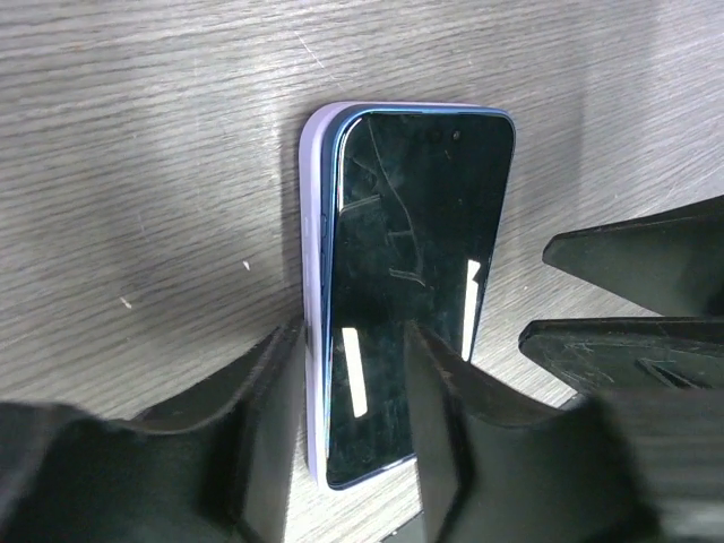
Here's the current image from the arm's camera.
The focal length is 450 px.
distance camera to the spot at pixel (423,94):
149 mm
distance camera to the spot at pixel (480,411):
70 mm
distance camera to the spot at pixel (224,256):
131 mm
